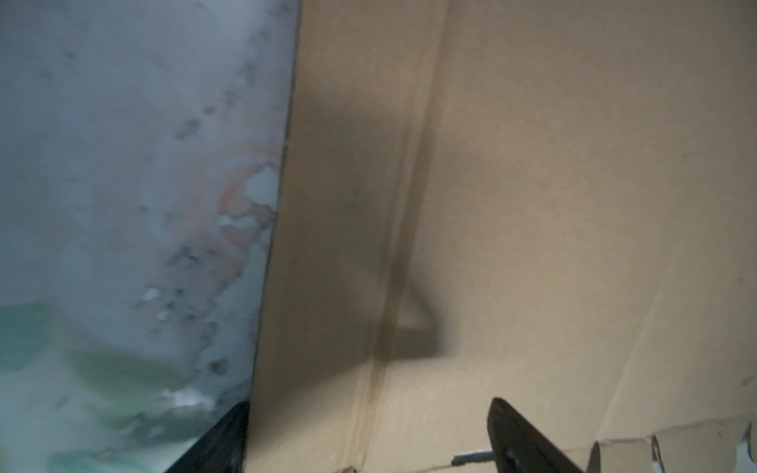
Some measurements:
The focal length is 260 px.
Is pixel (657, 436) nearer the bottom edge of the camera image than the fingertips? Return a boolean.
True
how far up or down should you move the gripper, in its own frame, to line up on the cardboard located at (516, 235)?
Up: 0.047 meters
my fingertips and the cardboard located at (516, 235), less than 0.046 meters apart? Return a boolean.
False
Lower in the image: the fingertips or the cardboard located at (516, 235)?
The fingertips
